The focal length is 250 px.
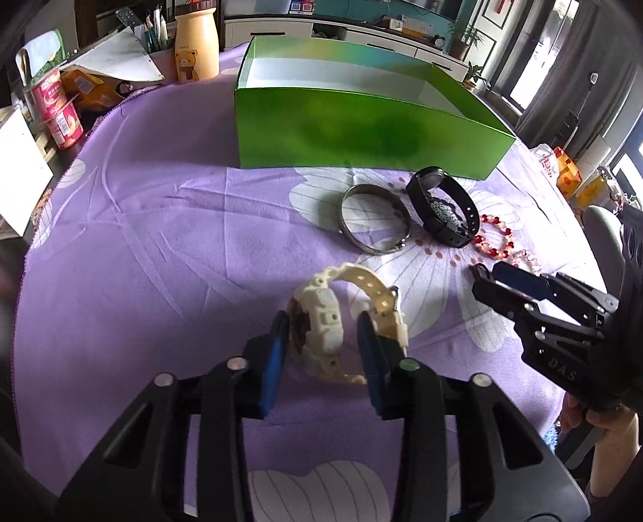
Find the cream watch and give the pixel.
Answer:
(322, 317)

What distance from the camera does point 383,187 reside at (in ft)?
0.66

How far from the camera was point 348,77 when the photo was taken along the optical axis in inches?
11.41

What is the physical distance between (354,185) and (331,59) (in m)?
0.23

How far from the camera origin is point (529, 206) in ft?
0.82

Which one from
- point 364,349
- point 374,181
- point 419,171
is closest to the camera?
point 364,349

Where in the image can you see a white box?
(19, 171)

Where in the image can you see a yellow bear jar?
(197,47)

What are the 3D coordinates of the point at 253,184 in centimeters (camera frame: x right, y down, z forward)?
(-5.3, -5.8, 17.9)

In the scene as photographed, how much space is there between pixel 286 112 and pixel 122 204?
151 mm

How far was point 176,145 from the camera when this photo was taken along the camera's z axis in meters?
0.19

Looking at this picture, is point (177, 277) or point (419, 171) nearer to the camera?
point (177, 277)

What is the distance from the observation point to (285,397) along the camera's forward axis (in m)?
0.12

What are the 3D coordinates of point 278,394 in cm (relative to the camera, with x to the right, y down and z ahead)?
(-2.3, 7.1, 11.7)

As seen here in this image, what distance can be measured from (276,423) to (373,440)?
0.180 ft

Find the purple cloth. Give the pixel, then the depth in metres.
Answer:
(160, 249), 0.142 metres

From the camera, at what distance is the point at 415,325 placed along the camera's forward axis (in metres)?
0.15

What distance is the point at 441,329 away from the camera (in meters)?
0.15

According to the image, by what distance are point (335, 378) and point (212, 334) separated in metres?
0.07

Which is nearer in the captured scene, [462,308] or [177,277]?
[177,277]

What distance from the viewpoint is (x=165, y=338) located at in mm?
118

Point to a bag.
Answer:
[564, 171]
